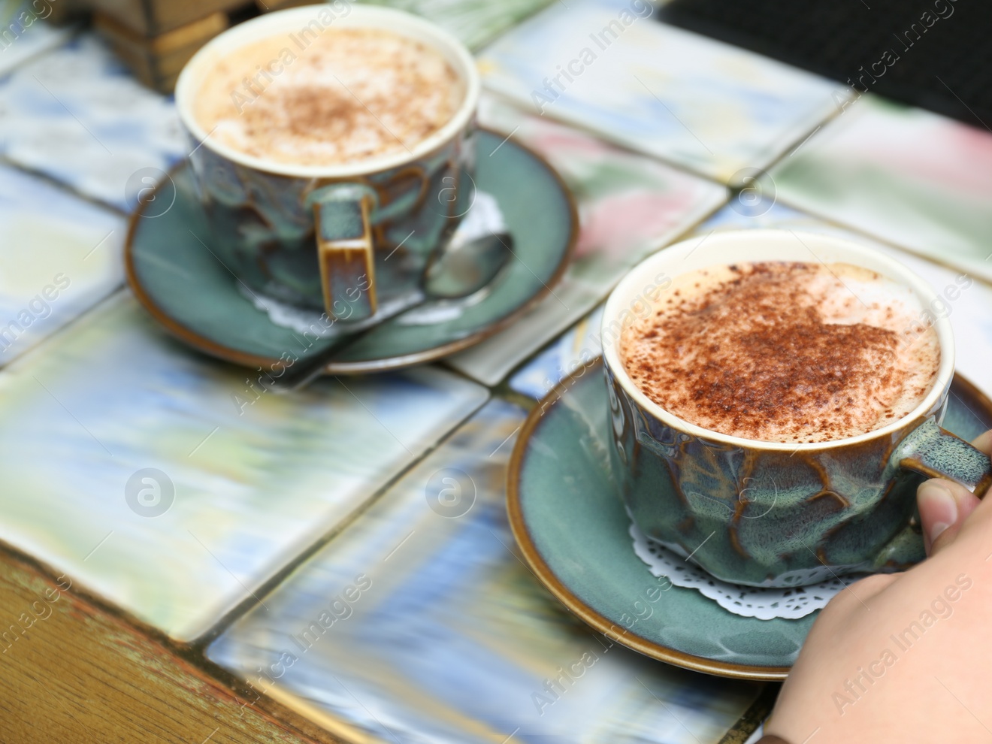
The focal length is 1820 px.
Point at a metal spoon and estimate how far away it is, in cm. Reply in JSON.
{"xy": [438, 287], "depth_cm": 61.9}
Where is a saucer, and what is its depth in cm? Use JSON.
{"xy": [607, 558], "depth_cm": 51.6}
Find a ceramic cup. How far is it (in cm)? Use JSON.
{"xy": [775, 479], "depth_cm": 47.9}
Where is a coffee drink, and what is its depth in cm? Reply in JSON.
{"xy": [784, 351], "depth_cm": 51.6}
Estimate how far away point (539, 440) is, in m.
0.55
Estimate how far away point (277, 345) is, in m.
0.60
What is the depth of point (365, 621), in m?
0.53
